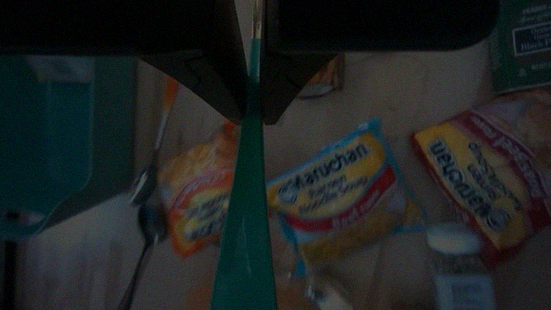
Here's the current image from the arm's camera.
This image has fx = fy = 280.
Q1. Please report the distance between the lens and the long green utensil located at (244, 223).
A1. 3.3in

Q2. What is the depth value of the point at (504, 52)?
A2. 9.0in

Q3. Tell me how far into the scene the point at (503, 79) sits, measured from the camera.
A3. 9.2in

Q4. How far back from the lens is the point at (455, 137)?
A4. 9.4in

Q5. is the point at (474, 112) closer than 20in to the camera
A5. yes

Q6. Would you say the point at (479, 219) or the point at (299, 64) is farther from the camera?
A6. the point at (479, 219)

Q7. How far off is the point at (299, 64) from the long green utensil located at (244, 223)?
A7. 1.9in

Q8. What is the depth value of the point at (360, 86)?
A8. 11.3in

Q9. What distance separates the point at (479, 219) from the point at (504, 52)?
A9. 5.5in

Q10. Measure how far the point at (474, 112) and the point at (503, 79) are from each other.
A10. 1.3in

